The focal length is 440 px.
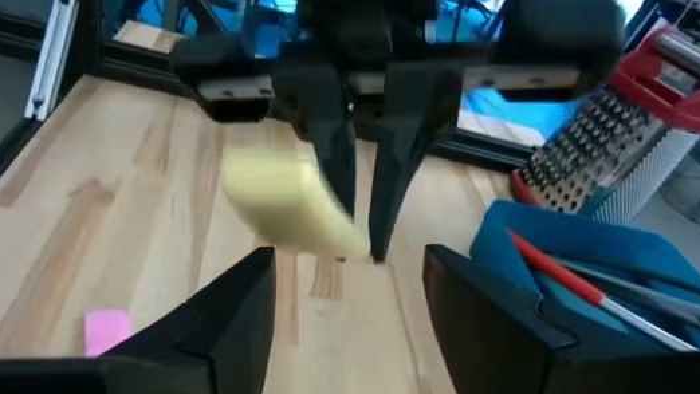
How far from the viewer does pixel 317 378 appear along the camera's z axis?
1.092 ft

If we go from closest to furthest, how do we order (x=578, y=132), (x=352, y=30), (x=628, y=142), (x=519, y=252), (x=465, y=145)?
(x=352, y=30), (x=519, y=252), (x=628, y=142), (x=578, y=132), (x=465, y=145)

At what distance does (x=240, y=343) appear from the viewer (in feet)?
0.229

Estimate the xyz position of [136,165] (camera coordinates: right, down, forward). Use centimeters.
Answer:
(-22.0, -3.2, 43.2)

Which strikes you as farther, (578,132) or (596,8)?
(578,132)

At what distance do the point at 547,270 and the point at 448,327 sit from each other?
402 millimetres

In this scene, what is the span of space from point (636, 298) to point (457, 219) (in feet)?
0.646

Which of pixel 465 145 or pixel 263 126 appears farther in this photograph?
pixel 465 145

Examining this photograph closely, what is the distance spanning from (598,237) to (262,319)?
557 millimetres

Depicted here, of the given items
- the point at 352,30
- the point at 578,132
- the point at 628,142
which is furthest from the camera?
the point at 578,132

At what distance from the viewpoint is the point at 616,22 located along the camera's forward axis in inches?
6.25

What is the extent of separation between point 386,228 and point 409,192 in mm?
403

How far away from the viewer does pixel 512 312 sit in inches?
2.89

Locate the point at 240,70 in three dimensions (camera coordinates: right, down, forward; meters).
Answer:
(-0.052, -0.059, 0.201)

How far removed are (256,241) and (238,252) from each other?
0.077ft

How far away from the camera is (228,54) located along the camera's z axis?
185mm

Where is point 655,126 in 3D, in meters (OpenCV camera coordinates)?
(0.329, -0.076, 0.493)

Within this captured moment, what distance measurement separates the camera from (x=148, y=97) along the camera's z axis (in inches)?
20.75

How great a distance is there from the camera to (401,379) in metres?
0.359

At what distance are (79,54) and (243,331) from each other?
1.818 feet

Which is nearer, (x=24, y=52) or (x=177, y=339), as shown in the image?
(x=177, y=339)

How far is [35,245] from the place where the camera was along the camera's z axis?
12.81 inches

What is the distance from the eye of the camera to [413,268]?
462 mm
